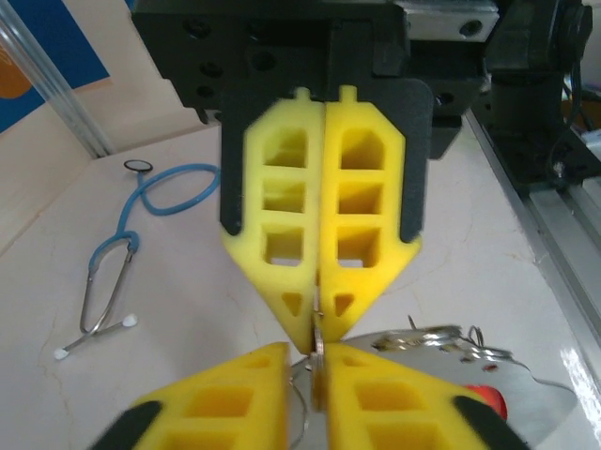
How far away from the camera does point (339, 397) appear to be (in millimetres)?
66

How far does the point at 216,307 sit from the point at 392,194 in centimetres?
29.1

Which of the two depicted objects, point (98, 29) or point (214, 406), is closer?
point (214, 406)

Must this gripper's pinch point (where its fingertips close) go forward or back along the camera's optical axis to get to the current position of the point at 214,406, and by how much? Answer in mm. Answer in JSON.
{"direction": "back", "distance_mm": 22}

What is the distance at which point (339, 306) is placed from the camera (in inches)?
3.64

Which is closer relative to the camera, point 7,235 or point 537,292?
point 537,292

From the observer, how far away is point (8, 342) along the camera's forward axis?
40.5 centimetres

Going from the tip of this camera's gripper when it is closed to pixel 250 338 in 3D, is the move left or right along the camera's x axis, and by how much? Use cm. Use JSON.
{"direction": "left", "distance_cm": 4.4}

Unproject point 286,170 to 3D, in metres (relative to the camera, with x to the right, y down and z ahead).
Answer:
(-0.003, -0.013, 0.089)

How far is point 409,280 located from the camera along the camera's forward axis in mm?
299

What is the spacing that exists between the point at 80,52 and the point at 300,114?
2.671ft

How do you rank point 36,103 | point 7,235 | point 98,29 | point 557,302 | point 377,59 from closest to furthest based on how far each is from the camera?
point 377,59
point 557,302
point 7,235
point 98,29
point 36,103

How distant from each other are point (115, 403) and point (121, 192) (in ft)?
1.295

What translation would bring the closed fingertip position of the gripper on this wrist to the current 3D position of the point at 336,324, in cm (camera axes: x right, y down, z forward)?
(0.7, -1.0, -0.3)

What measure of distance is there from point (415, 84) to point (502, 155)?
329 millimetres

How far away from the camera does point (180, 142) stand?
0.690 m

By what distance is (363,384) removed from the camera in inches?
2.79

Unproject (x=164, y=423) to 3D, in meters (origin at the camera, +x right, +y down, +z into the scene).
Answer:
(-0.022, 0.033, 0.060)

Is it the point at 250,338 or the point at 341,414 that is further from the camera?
the point at 250,338

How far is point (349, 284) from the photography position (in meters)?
0.090

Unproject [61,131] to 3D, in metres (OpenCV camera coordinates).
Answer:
(-0.500, -0.194, 0.763)

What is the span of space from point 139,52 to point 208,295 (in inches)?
22.15

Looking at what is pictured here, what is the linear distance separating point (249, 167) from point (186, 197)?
1.517ft

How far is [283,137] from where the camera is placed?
91mm

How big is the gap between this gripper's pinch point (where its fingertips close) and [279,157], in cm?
5.3

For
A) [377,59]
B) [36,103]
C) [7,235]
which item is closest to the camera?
[377,59]

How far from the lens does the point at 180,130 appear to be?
795mm
